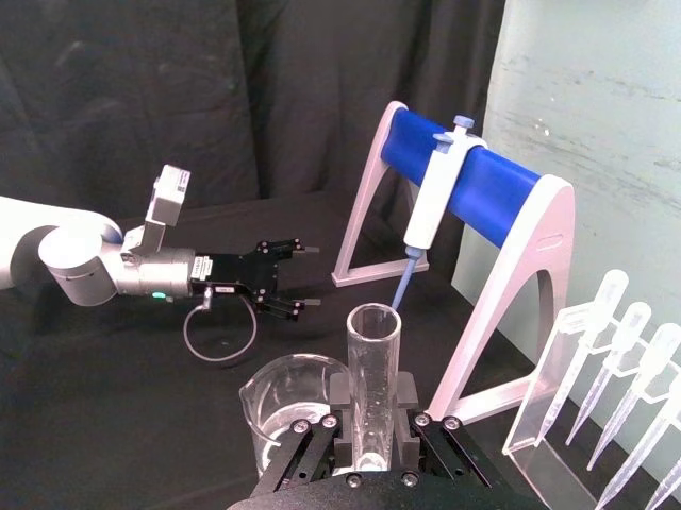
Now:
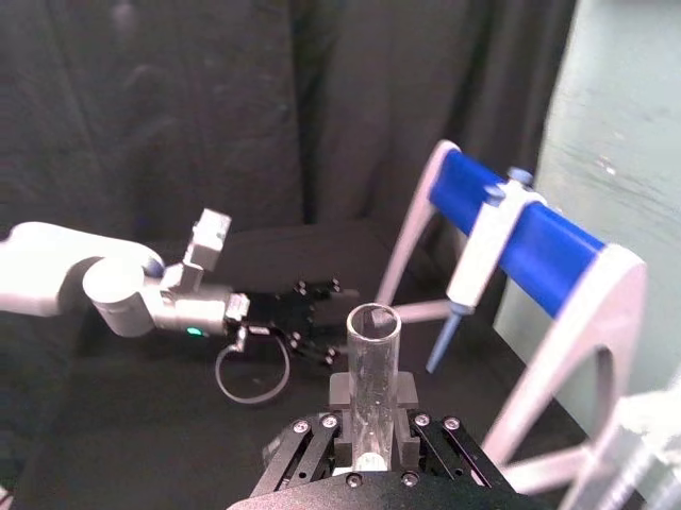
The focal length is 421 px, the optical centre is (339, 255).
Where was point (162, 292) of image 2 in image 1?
[123, 255]
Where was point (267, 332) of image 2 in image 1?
[232, 290]
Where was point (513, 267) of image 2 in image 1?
[462, 207]
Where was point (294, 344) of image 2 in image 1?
[260, 299]
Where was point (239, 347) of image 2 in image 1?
[206, 307]
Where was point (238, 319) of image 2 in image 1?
[203, 279]
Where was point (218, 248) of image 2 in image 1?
[179, 202]
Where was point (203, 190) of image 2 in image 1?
[154, 167]
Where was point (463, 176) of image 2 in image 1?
[413, 130]
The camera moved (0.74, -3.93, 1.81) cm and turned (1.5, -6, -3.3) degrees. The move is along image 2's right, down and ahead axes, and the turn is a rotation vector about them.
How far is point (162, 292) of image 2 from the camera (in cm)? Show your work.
Match in image 1: (123, 255)
Lens distortion: small
Without the rotation = (123, 255) rotated by (-1.5, 6, 3.3) degrees = (176, 255)
Parallax in y = 255 − 292 = -37 px
Pixels from centre = 255 − 255 = 0 px
Depth = (focal length × move down − pixels from centre × move ahead) ÷ parallax = (421 × (-3.93) − 0 × 1.81) ÷ (-37) = (-1654.53 − 0) ÷ (-37) = -1654.53 ÷ (-37) = 44.7 cm
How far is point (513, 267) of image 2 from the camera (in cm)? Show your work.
Match in image 1: (462, 207)
Lens distortion: small
Without the rotation = (462, 207) rotated by (-1.5, 6, 3.3) degrees = (514, 225)
Parallax in y = 225 − 267 = -42 px
Pixels from centre = 225 − 255 = -30 px
Depth = (focal length × move down − pixels from centre × move ahead) ÷ parallax = (421 × (-3.93) − (-30) × 1.81) ÷ (-42) = (-1654.53 − (-54.3)) ÷ (-42) = -1600.23 ÷ (-42) = 38.1 cm
